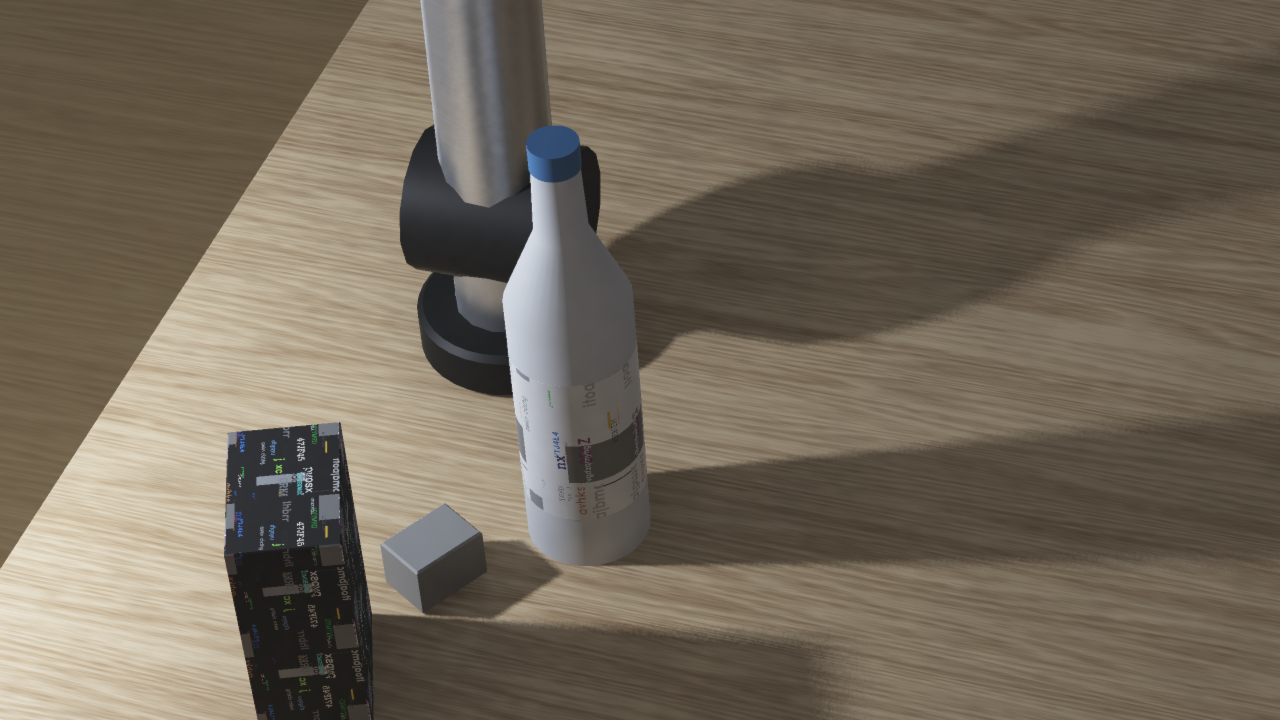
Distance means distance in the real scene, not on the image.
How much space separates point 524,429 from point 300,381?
248 millimetres

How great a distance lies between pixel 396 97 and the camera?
2.350 meters

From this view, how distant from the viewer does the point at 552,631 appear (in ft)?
6.416

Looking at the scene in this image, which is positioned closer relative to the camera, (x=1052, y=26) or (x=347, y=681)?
(x=347, y=681)

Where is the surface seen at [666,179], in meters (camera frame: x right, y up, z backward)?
(0.018, 0.125, -2.264)

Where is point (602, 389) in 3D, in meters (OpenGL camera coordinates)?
(-0.022, -0.017, -1.901)

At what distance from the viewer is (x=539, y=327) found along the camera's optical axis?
73.62 inches

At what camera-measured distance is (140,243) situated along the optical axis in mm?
3276

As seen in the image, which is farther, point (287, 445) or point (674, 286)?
point (674, 286)

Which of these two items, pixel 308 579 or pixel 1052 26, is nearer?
pixel 308 579

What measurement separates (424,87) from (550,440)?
50.5 cm

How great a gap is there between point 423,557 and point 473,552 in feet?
0.111

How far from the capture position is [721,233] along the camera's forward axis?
221.8cm

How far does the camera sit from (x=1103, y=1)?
7.830 feet

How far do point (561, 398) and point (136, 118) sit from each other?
162.6 centimetres

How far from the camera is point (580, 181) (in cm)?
183.3

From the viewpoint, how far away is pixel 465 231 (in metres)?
2.041
